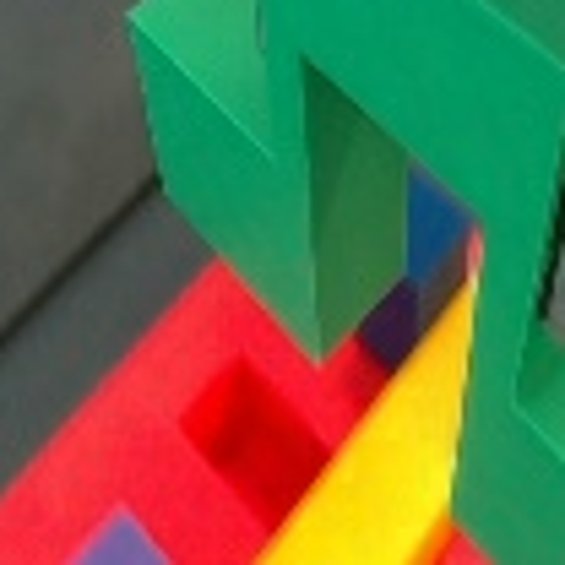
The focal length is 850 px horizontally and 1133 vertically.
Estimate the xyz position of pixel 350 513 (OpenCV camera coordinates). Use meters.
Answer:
(0.023, 0.058, 0.284)

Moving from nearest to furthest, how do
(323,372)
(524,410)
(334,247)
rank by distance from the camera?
(524,410) < (334,247) < (323,372)

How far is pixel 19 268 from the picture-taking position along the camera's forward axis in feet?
1.42

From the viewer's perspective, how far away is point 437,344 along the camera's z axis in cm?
30.8

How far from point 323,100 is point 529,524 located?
7.6 cm

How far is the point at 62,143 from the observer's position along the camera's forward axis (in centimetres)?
44.0

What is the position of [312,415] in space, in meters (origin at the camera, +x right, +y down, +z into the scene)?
(0.012, 0.039, 0.333)

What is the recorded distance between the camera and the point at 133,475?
331mm

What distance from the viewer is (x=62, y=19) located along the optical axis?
0.44m

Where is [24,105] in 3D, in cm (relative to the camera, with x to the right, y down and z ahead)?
(-12.4, -6.4, 43.1)

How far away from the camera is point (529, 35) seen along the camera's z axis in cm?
11.1

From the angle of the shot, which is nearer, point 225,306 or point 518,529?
point 518,529

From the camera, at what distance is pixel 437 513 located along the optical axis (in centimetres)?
28.0

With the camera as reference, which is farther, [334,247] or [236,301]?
[236,301]

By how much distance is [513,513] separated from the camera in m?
0.17

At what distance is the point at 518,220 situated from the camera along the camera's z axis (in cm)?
12.8

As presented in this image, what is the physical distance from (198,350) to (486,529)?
0.19 metres

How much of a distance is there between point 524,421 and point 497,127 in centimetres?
4.7

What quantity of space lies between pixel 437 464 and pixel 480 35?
18.6cm

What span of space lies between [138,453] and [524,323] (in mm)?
222

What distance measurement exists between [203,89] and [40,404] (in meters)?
0.25

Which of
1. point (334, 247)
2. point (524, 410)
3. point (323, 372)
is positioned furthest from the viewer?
point (323, 372)
